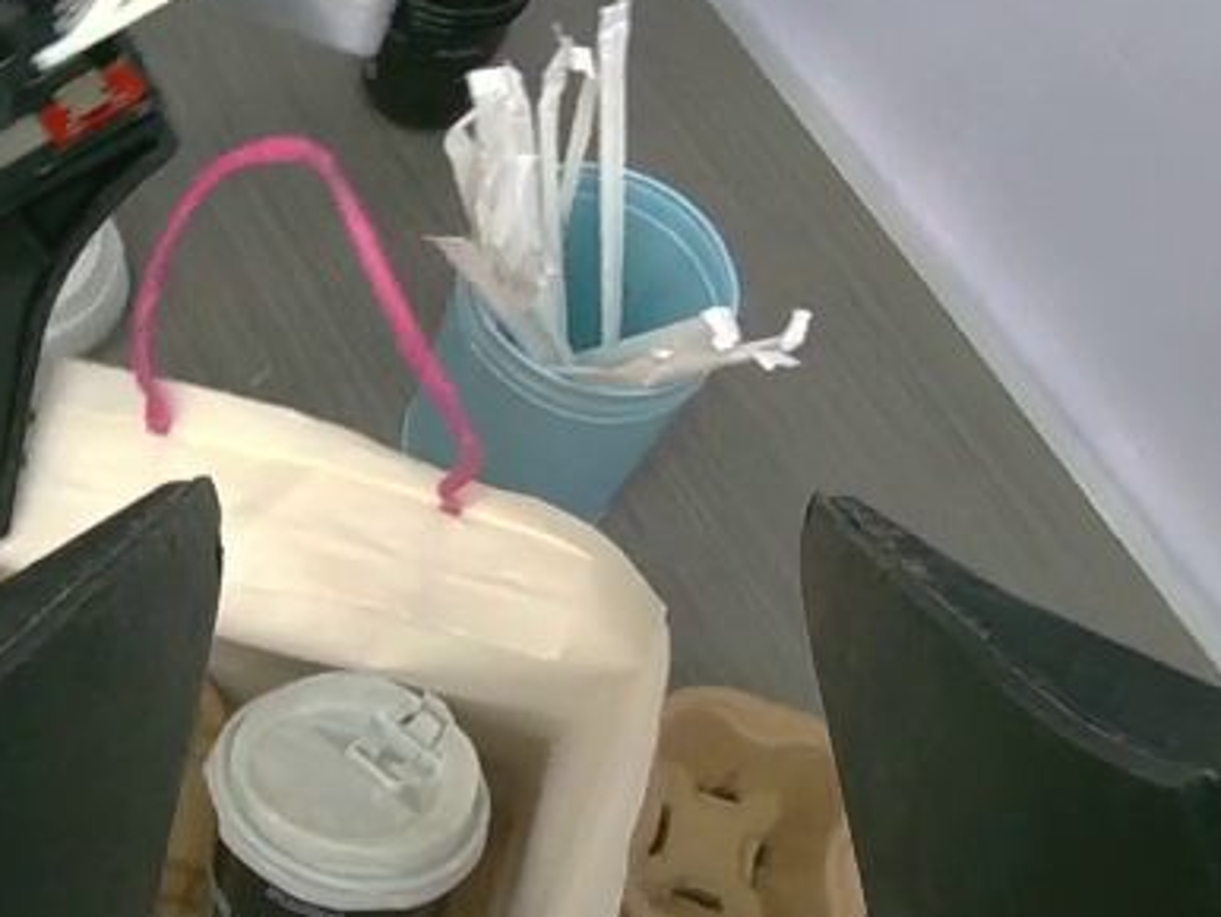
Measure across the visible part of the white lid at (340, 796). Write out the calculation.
Physical span ≈ 7.9 cm
Edge pixels: (221, 825), (479, 764)
Apparent span = sqrt((479 - 221)^2 + (825 - 764)^2) = 265 px
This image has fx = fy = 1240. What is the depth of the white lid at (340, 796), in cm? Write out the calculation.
Distance = focal length * physical span / apparent span = 1240 * 7.9 / 265 = 37.0 cm
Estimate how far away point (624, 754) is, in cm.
29.2
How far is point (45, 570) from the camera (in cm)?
11.6
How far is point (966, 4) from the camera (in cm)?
66.6
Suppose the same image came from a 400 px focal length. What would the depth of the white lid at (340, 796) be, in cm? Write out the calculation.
Distance = focal length * physical span / apparent span = 400 * 7.9 / 265 = 11.9 cm
